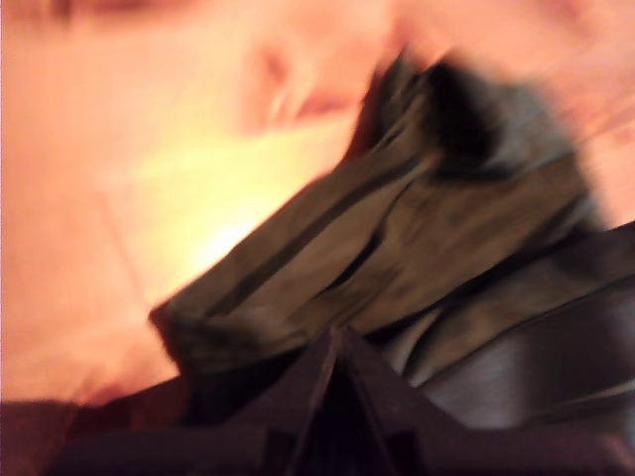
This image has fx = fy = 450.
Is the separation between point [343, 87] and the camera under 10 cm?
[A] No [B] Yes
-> [A] No
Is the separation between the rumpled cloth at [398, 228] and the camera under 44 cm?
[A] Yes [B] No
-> [A] Yes
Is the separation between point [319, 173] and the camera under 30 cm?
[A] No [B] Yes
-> [B] Yes
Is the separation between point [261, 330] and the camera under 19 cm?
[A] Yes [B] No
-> [A] Yes
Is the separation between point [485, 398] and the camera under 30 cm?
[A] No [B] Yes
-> [B] Yes
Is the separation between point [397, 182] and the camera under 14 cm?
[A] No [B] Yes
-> [A] No
